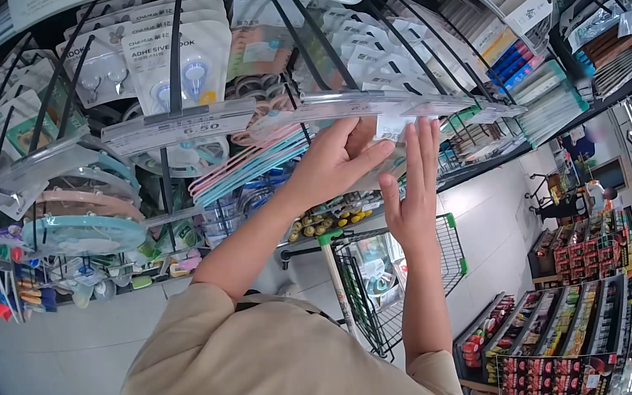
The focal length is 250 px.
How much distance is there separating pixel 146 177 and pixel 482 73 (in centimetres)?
102.4

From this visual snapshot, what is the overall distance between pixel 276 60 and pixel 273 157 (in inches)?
11.26

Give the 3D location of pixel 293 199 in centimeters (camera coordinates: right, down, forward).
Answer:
(-2.7, 0.2, 30.2)

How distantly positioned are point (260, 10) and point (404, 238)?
1.242ft

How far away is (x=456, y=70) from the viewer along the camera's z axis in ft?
1.41

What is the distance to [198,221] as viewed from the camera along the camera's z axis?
878 millimetres

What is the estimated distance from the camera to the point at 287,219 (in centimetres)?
31.8

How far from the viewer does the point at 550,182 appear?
299.3 cm

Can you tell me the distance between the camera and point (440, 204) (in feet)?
7.84

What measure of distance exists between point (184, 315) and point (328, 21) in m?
0.46

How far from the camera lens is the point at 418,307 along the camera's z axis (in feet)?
1.13

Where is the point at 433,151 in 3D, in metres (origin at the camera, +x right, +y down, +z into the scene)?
(0.146, -0.057, 0.289)

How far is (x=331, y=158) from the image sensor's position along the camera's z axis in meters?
0.27

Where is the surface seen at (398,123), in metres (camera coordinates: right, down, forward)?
(0.092, -0.083, 0.266)

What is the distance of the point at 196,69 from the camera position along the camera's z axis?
0.27 meters

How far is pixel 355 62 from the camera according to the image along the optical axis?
28.7 cm

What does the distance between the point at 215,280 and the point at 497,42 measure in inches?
30.95
